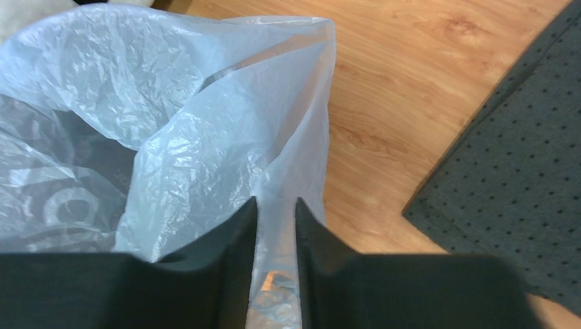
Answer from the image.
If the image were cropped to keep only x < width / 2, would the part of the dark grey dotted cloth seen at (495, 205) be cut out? yes
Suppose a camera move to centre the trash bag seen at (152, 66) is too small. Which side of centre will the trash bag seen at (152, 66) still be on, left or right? left
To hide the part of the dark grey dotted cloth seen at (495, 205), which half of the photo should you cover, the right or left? right
